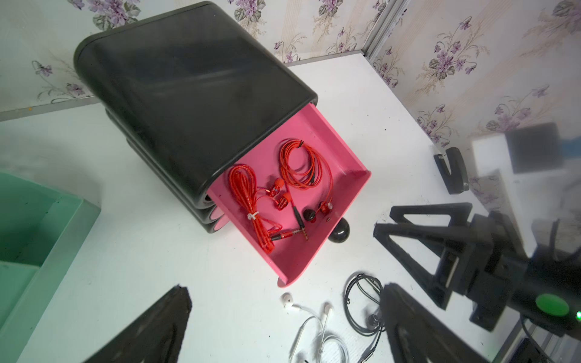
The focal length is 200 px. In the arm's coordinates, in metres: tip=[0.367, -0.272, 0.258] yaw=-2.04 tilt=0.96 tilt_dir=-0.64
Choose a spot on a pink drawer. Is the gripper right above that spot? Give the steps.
Pink drawer: pixel (345, 163)
Going straight down, the gripper lands at: (247, 291)
Error right in the image ≈ 0.111 m
Error up in the image ≈ 0.148 m
Image right, in the arm's axes = (cos(yaw), sin(yaw)) = (cos(-2.04), sin(-2.04)) = (-0.452, -0.892)
Image up, in the arm's axes = (-sin(yaw), cos(yaw)) = (0.892, -0.452)
Move = error right * image right + error up * image up = 0.111 * (-0.452, -0.892) + 0.148 * (0.892, -0.452) = (0.082, -0.166) m
Goal = tip + move = (0.367, -0.272) + (0.082, -0.166) = (0.449, -0.438) m
Length of the move = sqrt(0.082^2 + (-0.166)^2) = 0.185 m
Lined up (within 0.02 m)? 0.185 >= 0.02, so no
